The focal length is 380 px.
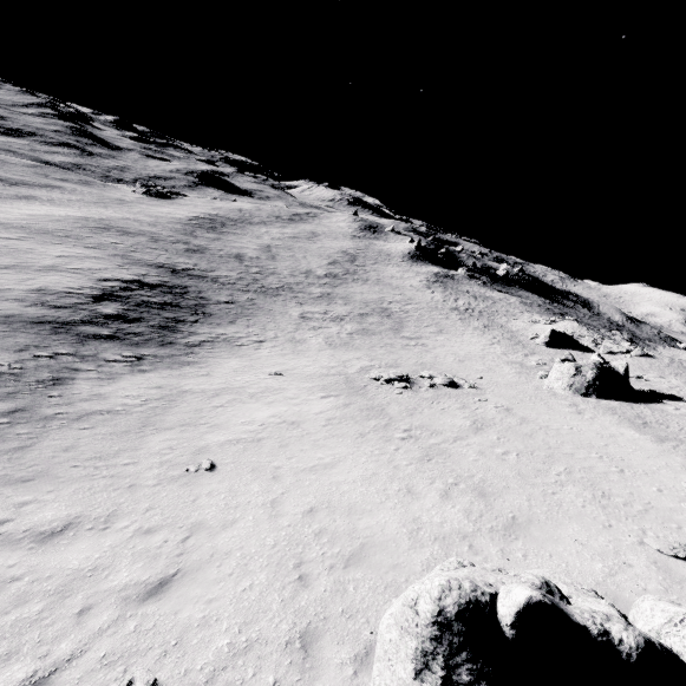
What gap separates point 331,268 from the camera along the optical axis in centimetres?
7054

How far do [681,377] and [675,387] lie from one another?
27.8 feet

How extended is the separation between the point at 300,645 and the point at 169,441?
932 cm

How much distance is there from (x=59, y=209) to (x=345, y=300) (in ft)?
166

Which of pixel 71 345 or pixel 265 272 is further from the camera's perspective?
pixel 265 272

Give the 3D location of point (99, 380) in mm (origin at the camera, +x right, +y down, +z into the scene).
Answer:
(-11477, 1781, 17673)

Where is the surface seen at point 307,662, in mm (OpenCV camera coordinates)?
(-612, 5495, 6456)

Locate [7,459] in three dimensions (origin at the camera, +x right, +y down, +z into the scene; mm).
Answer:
(-9983, 3478, 11112)

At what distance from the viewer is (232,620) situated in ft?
23.5

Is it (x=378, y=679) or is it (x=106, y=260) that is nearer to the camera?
(x=378, y=679)

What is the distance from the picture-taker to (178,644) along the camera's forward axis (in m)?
6.64

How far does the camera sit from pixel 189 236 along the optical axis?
6597 centimetres

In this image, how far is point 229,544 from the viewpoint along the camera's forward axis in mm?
9071

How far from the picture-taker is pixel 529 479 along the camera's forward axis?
12.8 m

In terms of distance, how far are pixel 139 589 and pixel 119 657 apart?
1.40 m

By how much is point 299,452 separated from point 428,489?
189 inches

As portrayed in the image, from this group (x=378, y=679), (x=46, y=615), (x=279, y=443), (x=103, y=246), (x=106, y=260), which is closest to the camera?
(x=378, y=679)

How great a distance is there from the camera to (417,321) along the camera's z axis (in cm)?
5076

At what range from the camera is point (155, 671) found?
6.18 metres

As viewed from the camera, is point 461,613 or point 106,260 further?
point 106,260

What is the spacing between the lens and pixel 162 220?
7427cm

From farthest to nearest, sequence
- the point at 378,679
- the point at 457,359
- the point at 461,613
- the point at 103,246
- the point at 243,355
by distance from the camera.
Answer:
the point at 103,246 > the point at 457,359 > the point at 243,355 > the point at 378,679 > the point at 461,613

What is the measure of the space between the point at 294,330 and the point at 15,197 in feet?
212
